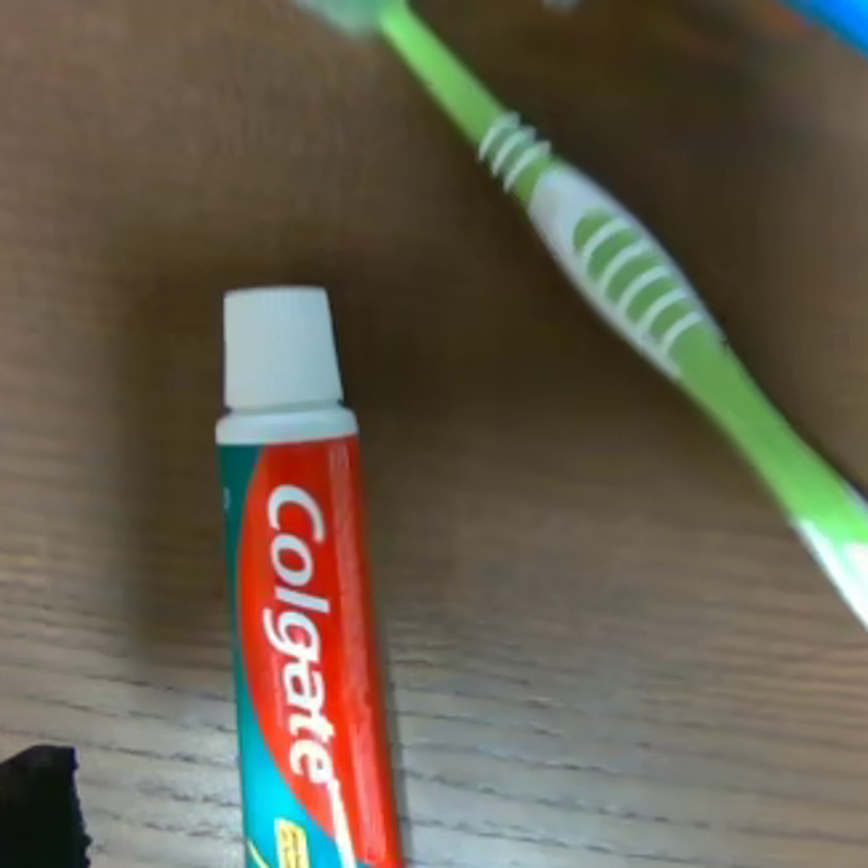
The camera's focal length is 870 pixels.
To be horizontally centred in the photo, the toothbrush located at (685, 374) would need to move left.
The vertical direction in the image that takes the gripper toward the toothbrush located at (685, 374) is up.
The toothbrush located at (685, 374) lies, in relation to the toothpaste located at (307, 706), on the right side of it in the image.
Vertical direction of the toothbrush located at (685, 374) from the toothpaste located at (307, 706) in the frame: up
